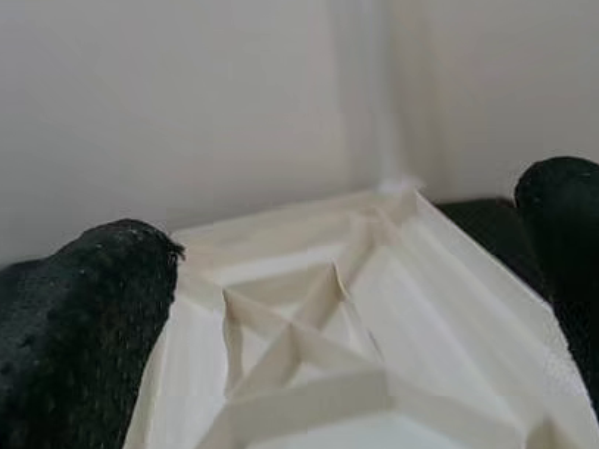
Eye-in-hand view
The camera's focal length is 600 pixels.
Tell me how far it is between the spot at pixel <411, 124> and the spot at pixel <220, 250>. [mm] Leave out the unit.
275

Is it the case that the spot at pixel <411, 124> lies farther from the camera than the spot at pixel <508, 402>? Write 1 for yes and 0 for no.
1

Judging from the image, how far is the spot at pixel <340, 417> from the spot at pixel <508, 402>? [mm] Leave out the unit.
106

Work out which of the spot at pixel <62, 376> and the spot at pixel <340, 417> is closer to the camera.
spot at pixel <62, 376>

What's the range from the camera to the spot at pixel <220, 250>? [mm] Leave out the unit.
648

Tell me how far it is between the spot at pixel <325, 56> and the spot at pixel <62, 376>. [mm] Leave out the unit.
646

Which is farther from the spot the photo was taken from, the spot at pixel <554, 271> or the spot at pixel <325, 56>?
spot at pixel <325, 56>

